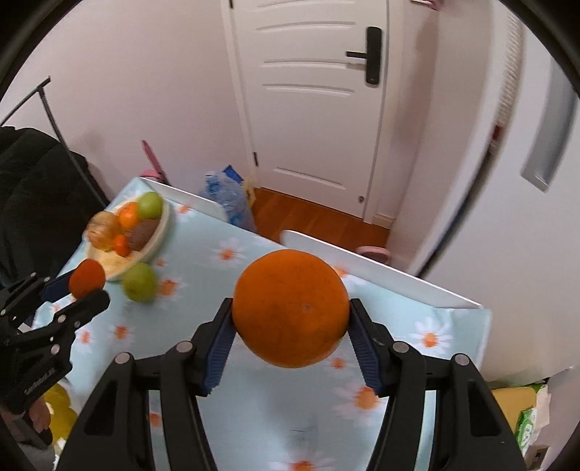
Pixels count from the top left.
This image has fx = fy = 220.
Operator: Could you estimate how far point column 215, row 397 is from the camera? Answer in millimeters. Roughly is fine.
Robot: Point column 215, row 397 appears at a camera distance of 187mm.
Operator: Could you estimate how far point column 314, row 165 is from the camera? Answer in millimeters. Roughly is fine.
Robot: Point column 314, row 165 appears at a camera distance of 1215mm.
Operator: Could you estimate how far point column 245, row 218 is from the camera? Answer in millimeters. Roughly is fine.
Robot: Point column 245, row 218 appears at a camera distance of 1061mm.
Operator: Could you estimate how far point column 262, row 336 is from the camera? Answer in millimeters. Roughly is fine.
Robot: Point column 262, row 336 appears at a camera distance of 95mm.
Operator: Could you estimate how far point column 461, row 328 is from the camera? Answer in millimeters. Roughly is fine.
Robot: Point column 461, row 328 appears at a camera distance of 183mm.
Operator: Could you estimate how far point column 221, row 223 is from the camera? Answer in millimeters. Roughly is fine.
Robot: Point column 221, row 223 appears at a camera distance of 337mm.
